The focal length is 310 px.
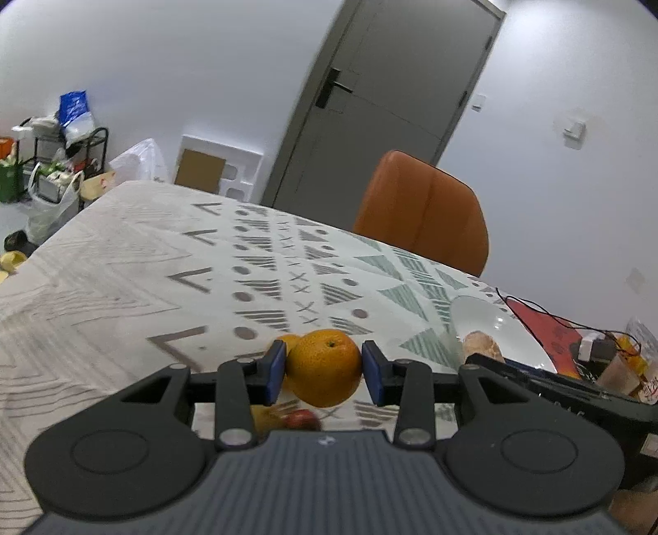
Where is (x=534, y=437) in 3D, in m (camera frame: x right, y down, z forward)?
(0.047, 0.037, 0.050)

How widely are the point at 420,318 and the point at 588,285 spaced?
828 mm

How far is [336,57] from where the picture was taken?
4.219 feet

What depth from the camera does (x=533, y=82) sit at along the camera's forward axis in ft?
3.26

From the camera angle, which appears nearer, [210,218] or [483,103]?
[210,218]

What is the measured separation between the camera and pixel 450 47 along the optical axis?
1.29m

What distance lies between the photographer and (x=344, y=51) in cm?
127.0

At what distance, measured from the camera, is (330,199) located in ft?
5.68

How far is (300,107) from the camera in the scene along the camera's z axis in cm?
142.0

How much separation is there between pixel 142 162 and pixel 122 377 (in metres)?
1.43

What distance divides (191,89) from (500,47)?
1767 millimetres

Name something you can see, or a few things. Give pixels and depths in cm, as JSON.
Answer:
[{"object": "reddish fruit", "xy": [302, 420], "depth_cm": 17.7}]

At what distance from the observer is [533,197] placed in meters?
1.01

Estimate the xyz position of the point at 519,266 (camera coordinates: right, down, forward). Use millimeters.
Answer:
(767, -37, 1044)

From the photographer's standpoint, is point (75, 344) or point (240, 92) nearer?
point (75, 344)

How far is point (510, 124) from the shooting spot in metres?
1.16

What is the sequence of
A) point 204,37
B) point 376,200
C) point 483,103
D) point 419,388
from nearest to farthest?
point 419,388
point 376,200
point 204,37
point 483,103

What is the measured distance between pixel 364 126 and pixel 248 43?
0.78 meters
